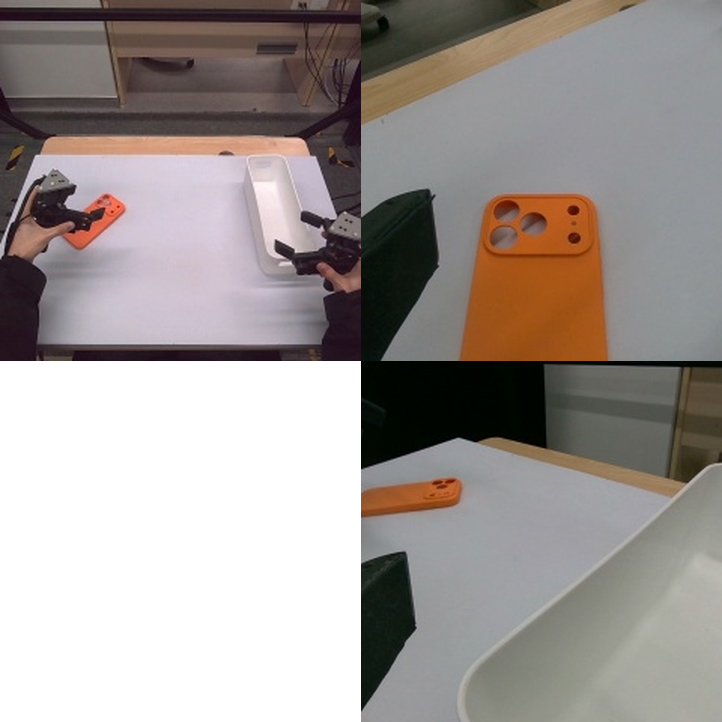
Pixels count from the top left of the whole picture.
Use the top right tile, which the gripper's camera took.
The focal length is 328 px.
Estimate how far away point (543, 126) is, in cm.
28.3
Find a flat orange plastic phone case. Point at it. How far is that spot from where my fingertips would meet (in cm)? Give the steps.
Where the fingertips would meet: at (584, 202), depth ≈ 11.4 cm
Flat orange plastic phone case: at (539, 286), depth ≈ 18.7 cm
Ahead = object depth - fingertip depth = 18.7 - 11.4 = 7.3 cm
Right of the fingertips ≈ -2.0 cm
Down from the fingertips ≈ 5.3 cm
Distance = √(ahead² + right² + down²) = √(7.3² + (-2.0)² + 5.3²) = 9.2 cm
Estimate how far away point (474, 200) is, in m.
0.238
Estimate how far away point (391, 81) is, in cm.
35.8
